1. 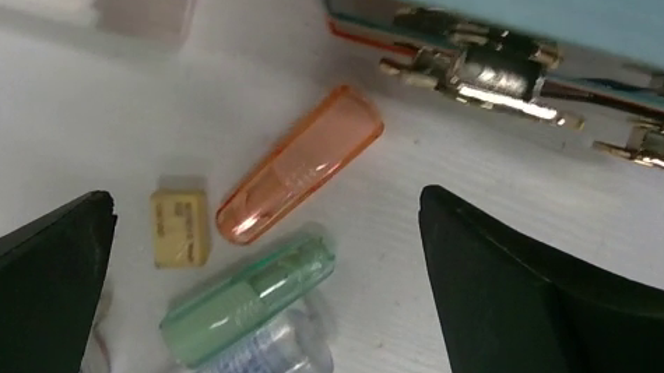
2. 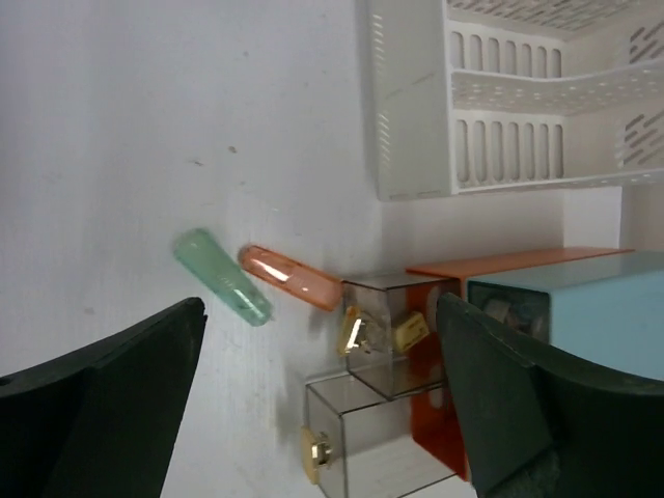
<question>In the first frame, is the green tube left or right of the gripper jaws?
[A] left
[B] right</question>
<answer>[A] left</answer>
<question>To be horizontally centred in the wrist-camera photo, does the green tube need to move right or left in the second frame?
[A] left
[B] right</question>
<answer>[B] right</answer>
